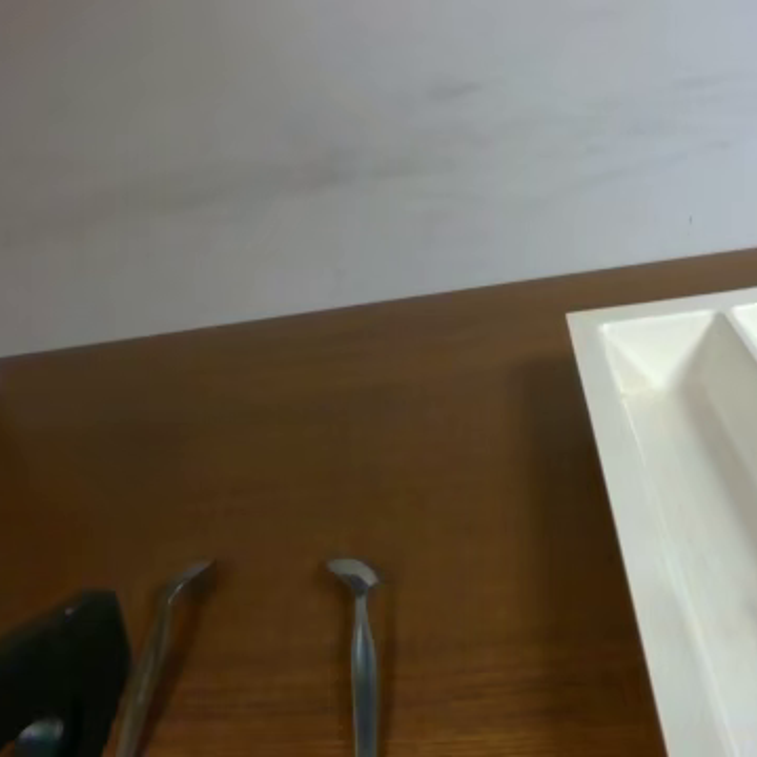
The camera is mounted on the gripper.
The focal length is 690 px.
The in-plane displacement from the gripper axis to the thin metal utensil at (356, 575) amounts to 5cm left and 16cm down.
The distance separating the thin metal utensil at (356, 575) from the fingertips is 25cm.
